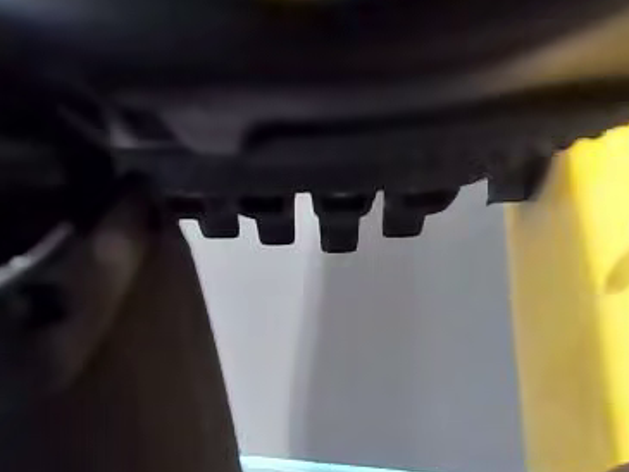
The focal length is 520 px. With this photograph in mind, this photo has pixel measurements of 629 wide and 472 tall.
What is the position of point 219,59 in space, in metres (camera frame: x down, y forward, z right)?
(-0.015, 0.046, -0.008)

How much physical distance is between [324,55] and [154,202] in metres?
0.025

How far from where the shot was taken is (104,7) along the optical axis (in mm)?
42

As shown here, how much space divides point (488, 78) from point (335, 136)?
1.4 cm

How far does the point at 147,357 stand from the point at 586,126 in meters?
0.053

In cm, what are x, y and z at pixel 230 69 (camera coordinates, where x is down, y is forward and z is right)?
(-1.5, 4.7, -0.8)

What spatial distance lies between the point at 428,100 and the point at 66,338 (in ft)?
0.136

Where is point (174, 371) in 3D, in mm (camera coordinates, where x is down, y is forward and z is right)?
(16, 61, -17)

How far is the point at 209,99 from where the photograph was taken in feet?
0.158

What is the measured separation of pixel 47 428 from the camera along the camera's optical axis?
48 millimetres

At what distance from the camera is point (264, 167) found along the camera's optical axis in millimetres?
56

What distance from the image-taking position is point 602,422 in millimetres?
135

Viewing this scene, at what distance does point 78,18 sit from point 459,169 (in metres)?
0.040

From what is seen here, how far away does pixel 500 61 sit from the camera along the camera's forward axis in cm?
4.8

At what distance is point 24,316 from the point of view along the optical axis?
45 millimetres

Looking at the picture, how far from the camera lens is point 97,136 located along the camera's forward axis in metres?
0.051

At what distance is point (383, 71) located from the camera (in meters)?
0.048
